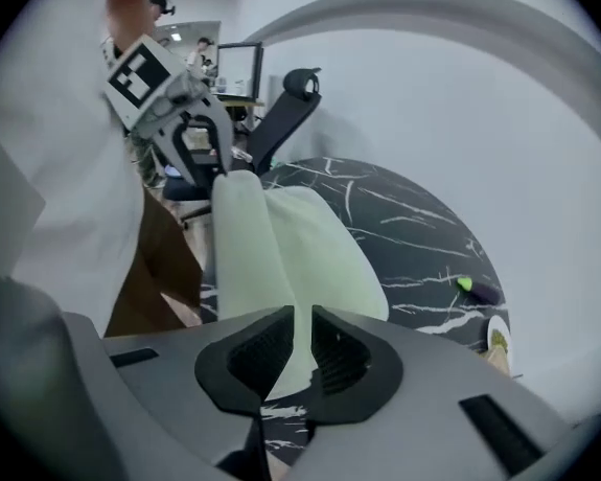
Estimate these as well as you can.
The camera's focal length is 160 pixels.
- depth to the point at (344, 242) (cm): 27.3
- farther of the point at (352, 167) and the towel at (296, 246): point at (352, 167)
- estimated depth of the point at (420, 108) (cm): 42.3
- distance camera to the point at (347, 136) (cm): 80.7
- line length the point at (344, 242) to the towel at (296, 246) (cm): 8.7
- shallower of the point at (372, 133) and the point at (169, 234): point at (169, 234)
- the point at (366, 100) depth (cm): 61.3
